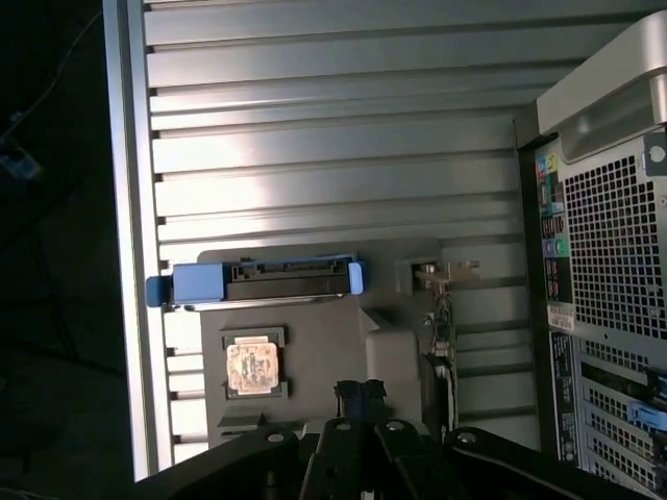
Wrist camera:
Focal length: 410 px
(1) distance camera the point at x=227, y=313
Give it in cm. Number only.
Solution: 36.3
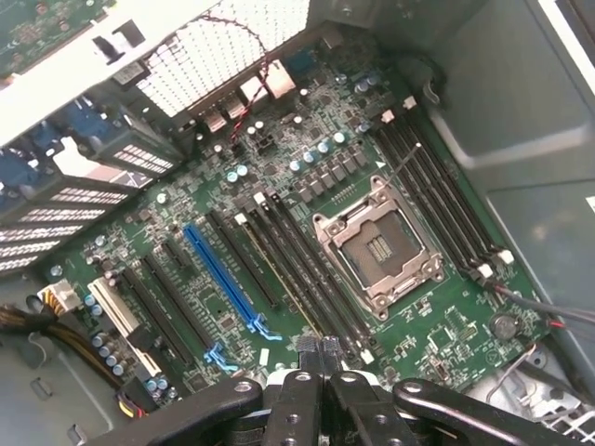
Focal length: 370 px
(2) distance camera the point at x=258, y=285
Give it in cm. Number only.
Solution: 28.9
